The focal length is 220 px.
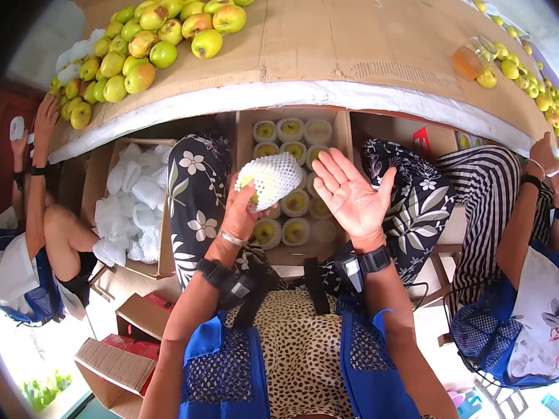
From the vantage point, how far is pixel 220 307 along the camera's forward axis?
1.053 feet

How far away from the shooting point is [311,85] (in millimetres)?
304

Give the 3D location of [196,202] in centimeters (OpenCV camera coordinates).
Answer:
(-13.1, -1.2, 31.9)

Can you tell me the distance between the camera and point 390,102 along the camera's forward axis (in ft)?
0.952

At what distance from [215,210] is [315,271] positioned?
22.3cm

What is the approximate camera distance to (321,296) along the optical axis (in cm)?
36.4

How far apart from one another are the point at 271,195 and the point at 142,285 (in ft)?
2.852

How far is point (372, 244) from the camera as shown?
0.313 m

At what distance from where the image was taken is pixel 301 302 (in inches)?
12.44

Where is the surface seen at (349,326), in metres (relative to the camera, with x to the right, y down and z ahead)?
(0.082, 0.141, 0.219)

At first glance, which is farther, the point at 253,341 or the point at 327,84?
the point at 327,84

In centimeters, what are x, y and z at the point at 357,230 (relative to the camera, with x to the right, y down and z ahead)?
(12.0, 3.3, 31.6)

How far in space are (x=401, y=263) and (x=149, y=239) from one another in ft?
2.042

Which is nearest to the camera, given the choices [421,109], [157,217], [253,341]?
[253,341]

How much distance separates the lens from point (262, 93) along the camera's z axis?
1.047ft

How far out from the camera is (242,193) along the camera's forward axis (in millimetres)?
308

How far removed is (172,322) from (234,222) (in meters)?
0.190

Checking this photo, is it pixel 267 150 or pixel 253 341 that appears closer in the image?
pixel 253 341

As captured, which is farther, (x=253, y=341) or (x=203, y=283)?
(x=203, y=283)

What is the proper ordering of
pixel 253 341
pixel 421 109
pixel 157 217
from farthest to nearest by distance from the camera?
pixel 157 217 → pixel 421 109 → pixel 253 341

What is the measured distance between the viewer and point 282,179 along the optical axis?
330 mm

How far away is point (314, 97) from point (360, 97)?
0.076 metres

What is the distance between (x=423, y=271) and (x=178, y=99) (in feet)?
3.154
